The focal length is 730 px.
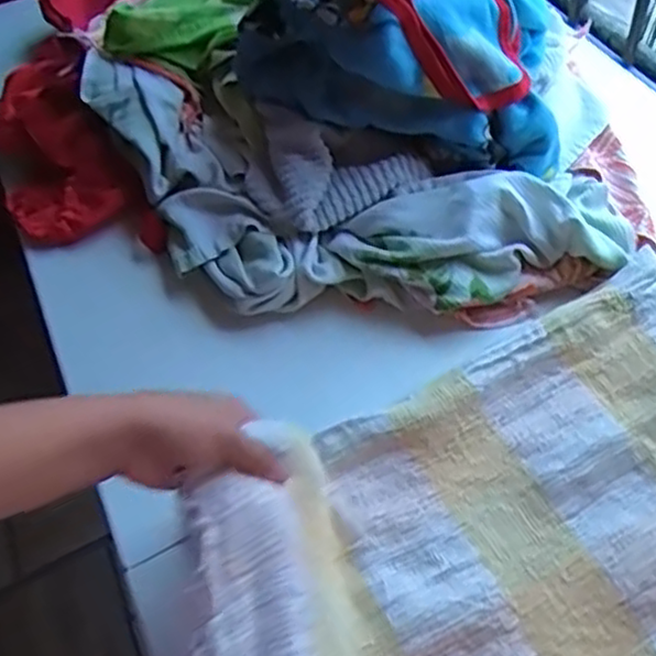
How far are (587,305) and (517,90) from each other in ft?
0.722

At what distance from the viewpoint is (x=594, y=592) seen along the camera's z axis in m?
0.531

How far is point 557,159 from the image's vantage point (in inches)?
29.53

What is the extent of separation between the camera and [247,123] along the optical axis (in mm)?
772

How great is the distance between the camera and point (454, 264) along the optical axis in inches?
26.82

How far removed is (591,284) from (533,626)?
1.071ft

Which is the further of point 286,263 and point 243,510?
point 286,263

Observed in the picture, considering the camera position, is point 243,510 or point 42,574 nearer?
point 243,510

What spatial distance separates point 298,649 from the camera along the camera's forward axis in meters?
0.495

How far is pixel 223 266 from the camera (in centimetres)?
72.4

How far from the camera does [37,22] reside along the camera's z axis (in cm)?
118.2

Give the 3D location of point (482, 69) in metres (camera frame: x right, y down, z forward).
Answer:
(0.146, -0.245, 0.669)

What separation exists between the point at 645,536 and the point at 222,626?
1.019 ft

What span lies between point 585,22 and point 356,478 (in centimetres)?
74.8

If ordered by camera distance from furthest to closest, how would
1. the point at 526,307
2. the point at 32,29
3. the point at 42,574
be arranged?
1. the point at 42,574
2. the point at 32,29
3. the point at 526,307

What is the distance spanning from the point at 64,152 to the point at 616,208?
0.604m

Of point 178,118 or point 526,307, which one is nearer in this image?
point 526,307

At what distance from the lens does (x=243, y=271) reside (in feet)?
2.350

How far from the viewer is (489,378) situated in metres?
0.618

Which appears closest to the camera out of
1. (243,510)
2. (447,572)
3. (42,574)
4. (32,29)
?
(243,510)

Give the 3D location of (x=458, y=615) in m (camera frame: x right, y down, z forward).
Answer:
(0.092, 0.200, 0.524)

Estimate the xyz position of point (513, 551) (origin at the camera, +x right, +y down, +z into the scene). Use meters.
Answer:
(0.139, 0.167, 0.552)

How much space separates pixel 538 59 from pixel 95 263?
1.779ft
